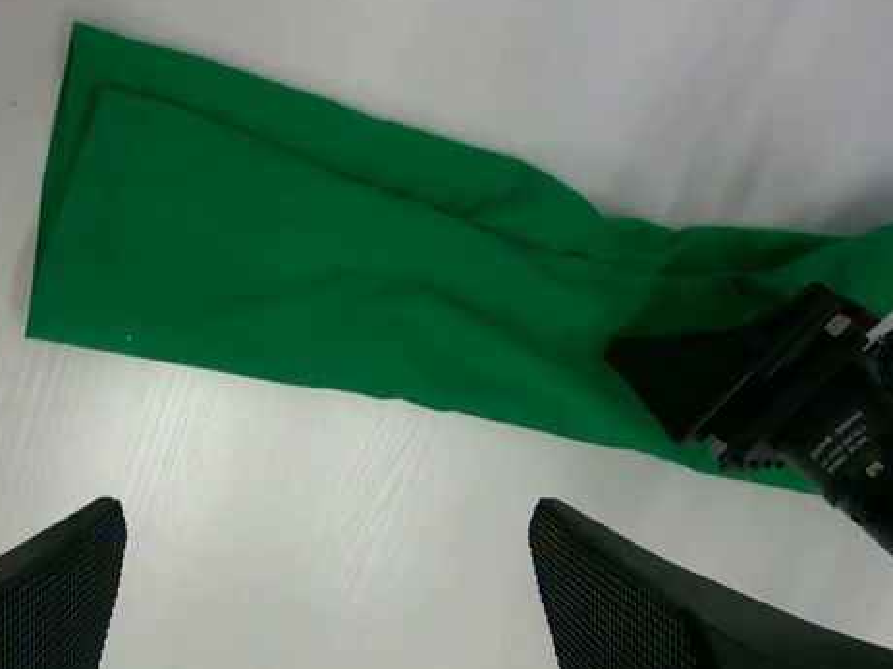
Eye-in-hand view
How much approach distance remains between the fingertips and the green cloth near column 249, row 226 (cm)?
Close to 24.4 cm.
Relative to my fingertips, how far to the side is the green cloth (cm)?
My estimate is 4.2 cm to the left.
